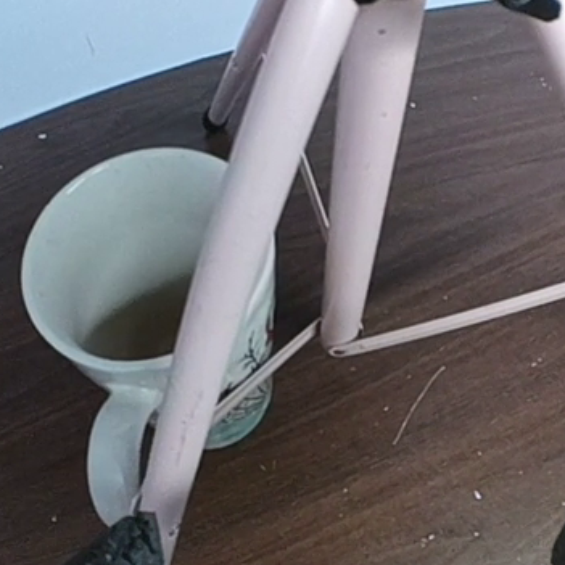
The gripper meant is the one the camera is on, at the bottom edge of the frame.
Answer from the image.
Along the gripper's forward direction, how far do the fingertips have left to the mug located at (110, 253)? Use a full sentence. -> Along where the gripper points, the separation between its tips and the mug located at (110, 253) is 13.7 centimeters.
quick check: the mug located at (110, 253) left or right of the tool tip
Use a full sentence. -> To center on the mug located at (110, 253), the arm must translate left.
